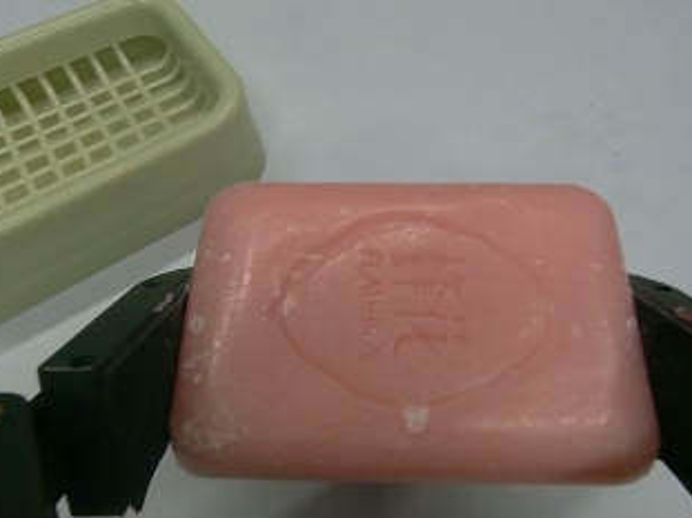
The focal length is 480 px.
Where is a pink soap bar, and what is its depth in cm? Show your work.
Location: (412, 343)
Edges: (185, 333), (637, 333)
Apparent size = 637 - 185 = 452 px
Real size ≈ 6.9 cm
Distance = focal length × real size / apparent size = 480 × 6.9 / 452 = 7.3 cm
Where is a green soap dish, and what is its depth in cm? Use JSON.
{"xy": [65, 138], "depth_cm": 16.6}
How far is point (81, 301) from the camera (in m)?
0.156
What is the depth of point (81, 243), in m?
0.148
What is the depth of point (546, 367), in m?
0.069
